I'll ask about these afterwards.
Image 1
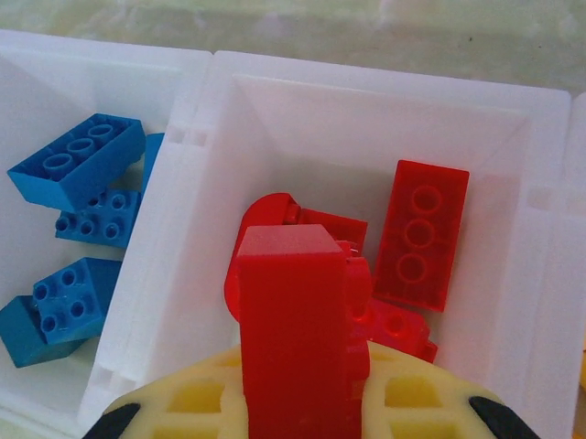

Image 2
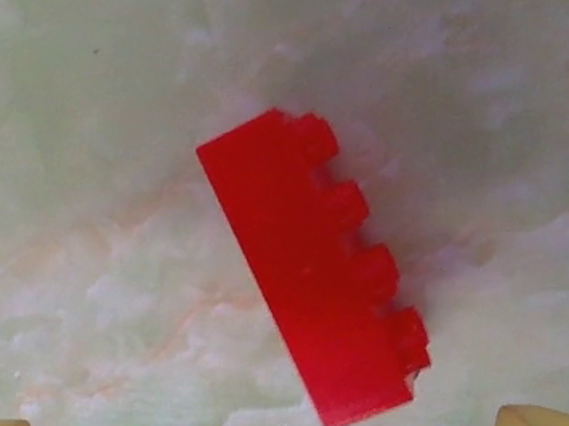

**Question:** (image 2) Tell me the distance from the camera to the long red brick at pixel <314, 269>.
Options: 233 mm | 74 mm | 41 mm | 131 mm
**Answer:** 131 mm

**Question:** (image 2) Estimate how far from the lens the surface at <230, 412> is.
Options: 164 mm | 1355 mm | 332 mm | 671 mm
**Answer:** 164 mm

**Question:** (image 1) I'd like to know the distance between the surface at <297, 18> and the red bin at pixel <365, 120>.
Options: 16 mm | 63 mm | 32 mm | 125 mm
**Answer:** 125 mm

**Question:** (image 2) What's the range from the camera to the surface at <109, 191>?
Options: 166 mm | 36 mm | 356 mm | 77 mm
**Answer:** 166 mm

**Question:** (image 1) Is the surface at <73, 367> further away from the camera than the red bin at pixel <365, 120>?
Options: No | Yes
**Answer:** Yes

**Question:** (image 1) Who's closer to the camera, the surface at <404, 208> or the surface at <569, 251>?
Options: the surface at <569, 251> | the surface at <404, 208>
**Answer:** the surface at <569, 251>

